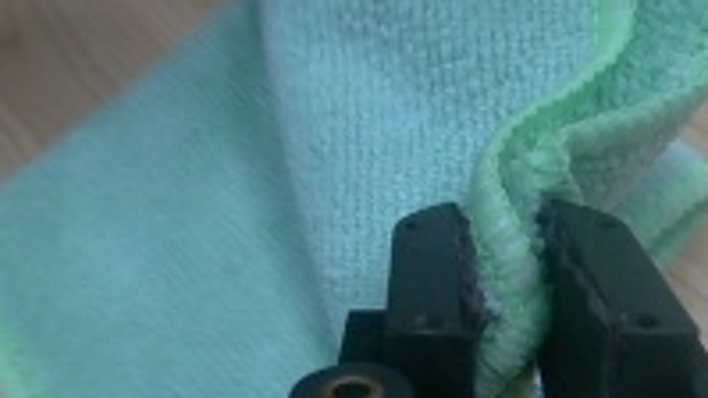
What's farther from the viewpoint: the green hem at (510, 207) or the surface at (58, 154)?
the surface at (58, 154)
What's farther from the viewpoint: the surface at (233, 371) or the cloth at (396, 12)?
the surface at (233, 371)
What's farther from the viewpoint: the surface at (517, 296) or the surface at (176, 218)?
the surface at (176, 218)
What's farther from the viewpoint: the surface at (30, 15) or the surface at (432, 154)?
the surface at (30, 15)
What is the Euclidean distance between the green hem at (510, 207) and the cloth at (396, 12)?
4 centimetres
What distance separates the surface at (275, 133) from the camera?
19 centimetres
